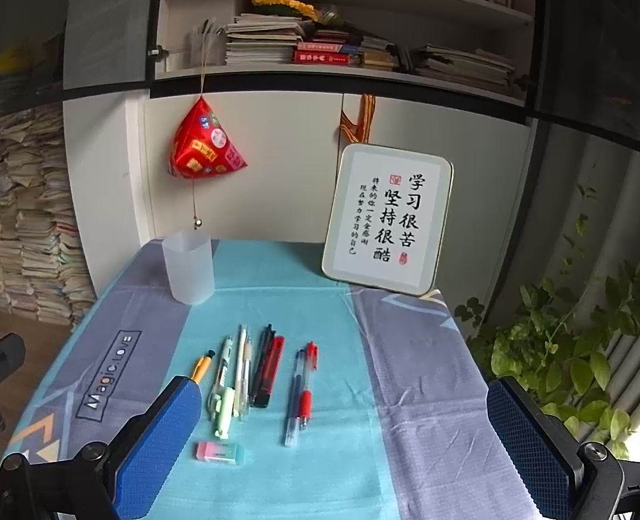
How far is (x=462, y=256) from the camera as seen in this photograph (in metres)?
0.957

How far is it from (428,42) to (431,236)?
795 millimetres

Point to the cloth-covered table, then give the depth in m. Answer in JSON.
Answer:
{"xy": [447, 399], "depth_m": 0.359}

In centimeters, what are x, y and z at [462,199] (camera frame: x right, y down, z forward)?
(38.9, -17.0, 87.3)

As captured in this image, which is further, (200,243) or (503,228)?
(503,228)

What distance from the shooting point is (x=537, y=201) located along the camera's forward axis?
0.854 m

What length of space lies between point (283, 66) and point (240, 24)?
189mm

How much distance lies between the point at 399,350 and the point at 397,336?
2.9 cm

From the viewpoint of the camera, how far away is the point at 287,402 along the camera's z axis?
1.162 feet

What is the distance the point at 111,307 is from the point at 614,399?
1.003 metres

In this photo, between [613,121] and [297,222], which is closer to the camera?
[613,121]

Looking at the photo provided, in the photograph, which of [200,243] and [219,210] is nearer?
[200,243]

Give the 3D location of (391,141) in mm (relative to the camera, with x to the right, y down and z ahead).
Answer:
(173, -298, 805)

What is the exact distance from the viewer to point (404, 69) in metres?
0.828

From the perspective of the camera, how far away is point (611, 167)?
53.5 centimetres

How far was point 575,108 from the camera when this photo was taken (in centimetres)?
58.3

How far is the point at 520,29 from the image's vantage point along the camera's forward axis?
0.697 m

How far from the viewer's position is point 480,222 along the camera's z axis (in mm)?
904
